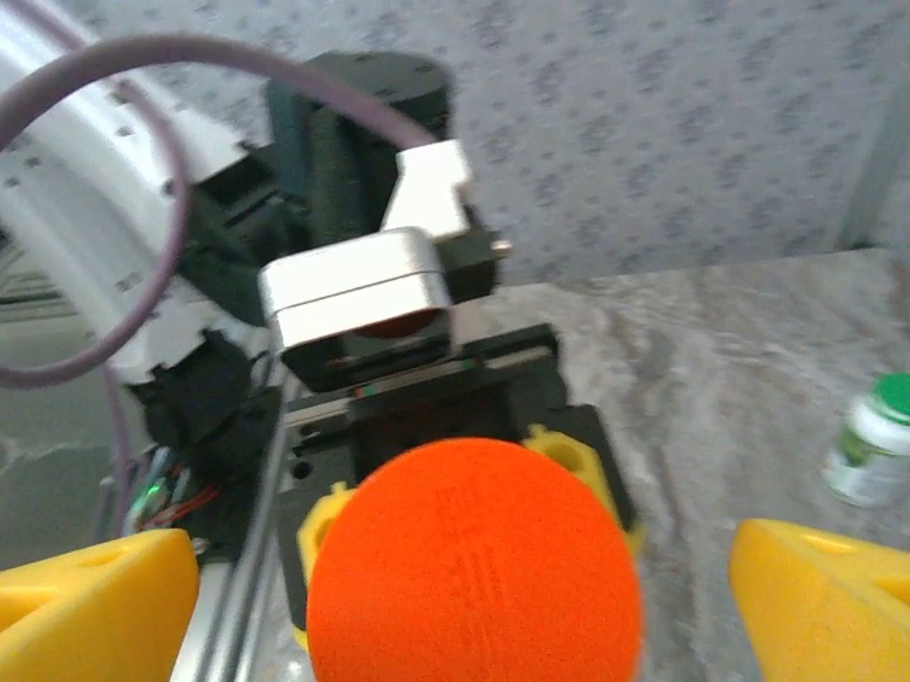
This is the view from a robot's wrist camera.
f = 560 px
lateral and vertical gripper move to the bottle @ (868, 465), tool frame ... 302 mm to the right and 183 mm down.
